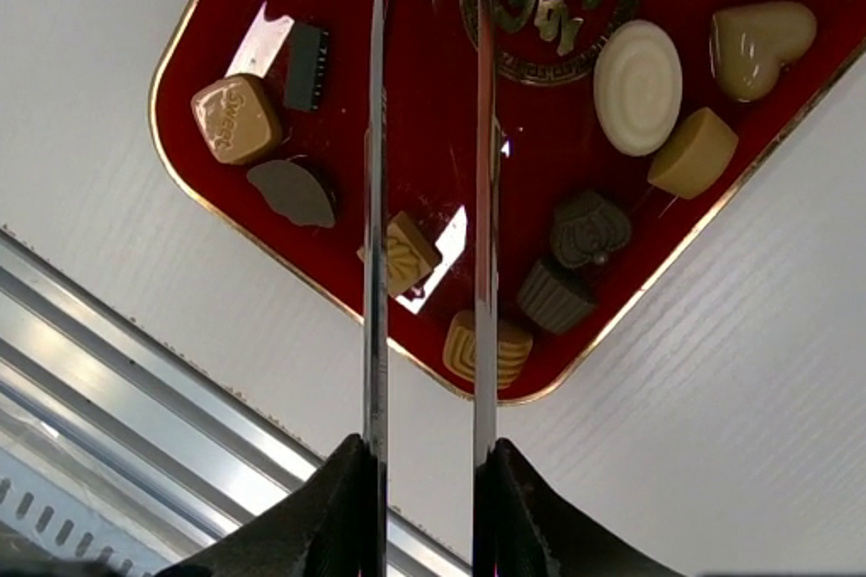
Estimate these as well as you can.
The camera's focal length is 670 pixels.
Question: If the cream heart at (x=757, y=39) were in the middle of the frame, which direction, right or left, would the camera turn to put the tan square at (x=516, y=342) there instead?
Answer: left

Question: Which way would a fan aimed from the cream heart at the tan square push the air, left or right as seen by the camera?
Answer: left

